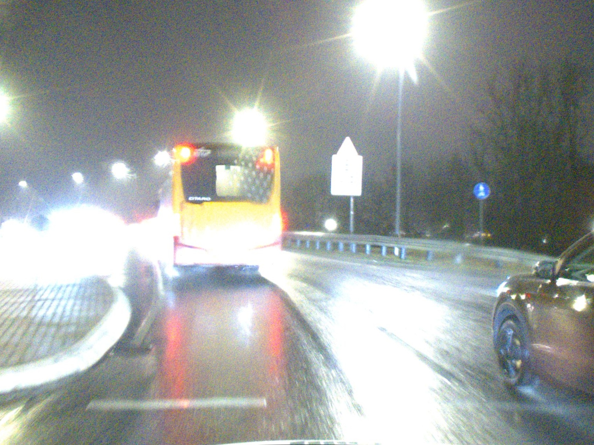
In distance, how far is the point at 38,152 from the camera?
624cm

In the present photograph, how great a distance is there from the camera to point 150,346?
7.27m

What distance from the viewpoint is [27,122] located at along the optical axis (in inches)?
245

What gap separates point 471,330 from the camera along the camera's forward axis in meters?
8.10

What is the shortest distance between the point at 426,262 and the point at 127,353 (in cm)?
1183

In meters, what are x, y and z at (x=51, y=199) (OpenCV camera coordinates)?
(-2.55, -0.23, 6.25)

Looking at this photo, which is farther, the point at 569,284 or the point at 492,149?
the point at 492,149

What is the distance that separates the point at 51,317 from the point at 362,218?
18599 mm

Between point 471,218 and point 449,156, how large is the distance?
47386 mm

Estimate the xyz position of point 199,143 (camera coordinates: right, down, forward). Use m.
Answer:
(-2.14, -1.65, 13.17)

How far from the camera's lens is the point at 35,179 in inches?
245

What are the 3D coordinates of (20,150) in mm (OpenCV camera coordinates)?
(-2829, -701, 6175)

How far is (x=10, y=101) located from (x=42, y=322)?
116 inches

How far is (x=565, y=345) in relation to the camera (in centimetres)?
460

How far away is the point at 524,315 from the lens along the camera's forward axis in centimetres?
543

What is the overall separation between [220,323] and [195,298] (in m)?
0.82

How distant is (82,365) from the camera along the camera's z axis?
6.02 m

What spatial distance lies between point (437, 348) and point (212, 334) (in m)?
7.15

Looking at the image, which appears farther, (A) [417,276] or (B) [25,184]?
(A) [417,276]

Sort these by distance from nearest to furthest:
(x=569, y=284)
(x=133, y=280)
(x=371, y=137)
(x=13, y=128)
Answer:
(x=569, y=284) → (x=13, y=128) → (x=133, y=280) → (x=371, y=137)

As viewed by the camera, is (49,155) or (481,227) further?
(481,227)

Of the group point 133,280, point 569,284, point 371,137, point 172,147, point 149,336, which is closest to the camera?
point 569,284

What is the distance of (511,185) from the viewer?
24009mm
